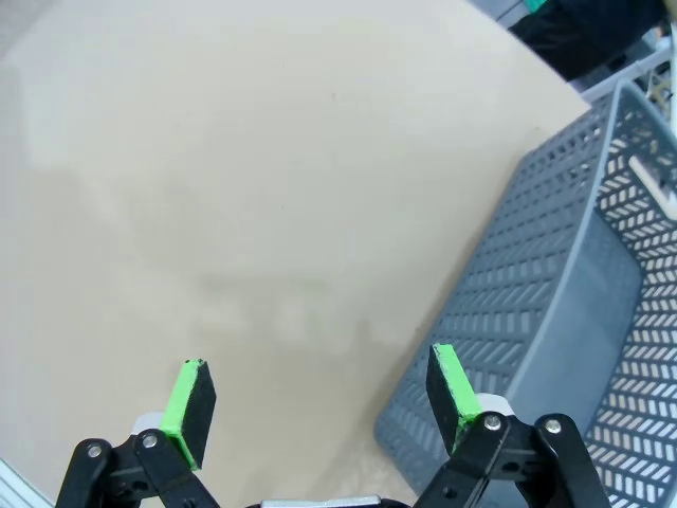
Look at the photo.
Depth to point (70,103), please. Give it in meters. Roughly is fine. 0.23 meters
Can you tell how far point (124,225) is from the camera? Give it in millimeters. 234 millimeters
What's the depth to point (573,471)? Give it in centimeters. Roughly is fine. 7 centimeters
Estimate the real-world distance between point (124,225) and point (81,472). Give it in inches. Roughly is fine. 8 inches
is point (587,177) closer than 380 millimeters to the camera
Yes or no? yes
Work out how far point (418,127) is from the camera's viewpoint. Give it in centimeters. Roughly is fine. 29 centimeters
